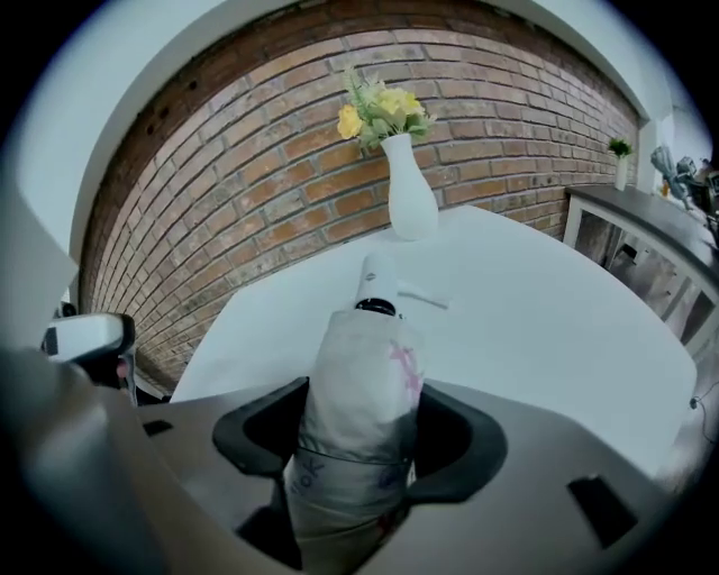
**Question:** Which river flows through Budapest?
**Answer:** The Danube

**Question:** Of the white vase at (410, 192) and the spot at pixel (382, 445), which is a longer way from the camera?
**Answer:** the white vase at (410, 192)

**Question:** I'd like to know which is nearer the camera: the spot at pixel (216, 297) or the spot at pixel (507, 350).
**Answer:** the spot at pixel (507, 350)

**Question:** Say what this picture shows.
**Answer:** It is a wide-angle view from a gripper reaching over a white table, with a vase of flowers against a brick wall.

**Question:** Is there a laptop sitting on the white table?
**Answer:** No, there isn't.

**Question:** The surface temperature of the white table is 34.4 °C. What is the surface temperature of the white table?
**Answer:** The white table's surface temperature is 34.4 °C.

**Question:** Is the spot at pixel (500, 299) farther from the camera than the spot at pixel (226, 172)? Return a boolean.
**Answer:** false

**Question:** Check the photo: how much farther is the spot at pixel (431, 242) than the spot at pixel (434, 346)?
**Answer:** roughly 15.3 cm

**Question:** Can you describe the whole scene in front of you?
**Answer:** A gripper holds a pale, cloth-like wrapped object with pink and dark markings over a white table. A tall white vase of yellow flowers stands on the table in front of a brick wall. To the right there is another table with a small green plant in a white container.

